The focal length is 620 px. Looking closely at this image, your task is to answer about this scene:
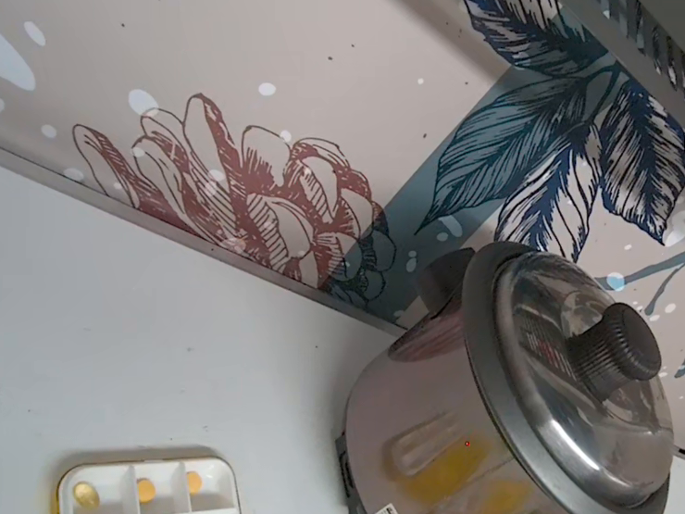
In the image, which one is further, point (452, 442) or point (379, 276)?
point (379, 276)

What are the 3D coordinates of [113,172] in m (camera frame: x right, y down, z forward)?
(-0.161, -0.056, 0.512)

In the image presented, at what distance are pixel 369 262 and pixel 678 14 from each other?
36.9 cm

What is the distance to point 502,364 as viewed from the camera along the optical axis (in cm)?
33.8

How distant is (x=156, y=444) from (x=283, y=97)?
0.766ft

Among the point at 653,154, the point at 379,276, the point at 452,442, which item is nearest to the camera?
the point at 452,442

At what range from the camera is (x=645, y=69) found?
0.873 feet

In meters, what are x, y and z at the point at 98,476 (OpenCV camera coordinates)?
(-0.125, 0.111, 0.363)

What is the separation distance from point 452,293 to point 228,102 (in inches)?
8.04

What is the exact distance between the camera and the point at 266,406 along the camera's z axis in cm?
46.3

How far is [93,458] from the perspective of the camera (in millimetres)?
382

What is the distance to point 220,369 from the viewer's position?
46.1 centimetres

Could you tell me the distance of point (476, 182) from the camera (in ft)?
1.706

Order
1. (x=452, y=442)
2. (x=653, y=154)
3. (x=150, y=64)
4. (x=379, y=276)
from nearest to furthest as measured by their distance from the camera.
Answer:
(x=452, y=442) → (x=150, y=64) → (x=653, y=154) → (x=379, y=276)

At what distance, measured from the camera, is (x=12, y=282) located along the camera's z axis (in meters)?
0.420

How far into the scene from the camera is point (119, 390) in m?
0.414

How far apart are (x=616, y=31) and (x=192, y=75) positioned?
0.294m

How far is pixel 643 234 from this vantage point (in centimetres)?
55.6

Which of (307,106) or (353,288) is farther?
(353,288)

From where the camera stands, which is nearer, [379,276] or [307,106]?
[307,106]

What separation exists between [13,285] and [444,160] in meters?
0.301

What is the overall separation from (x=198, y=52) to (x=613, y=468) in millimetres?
362

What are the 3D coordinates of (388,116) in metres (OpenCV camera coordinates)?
(0.039, -0.098, 0.478)
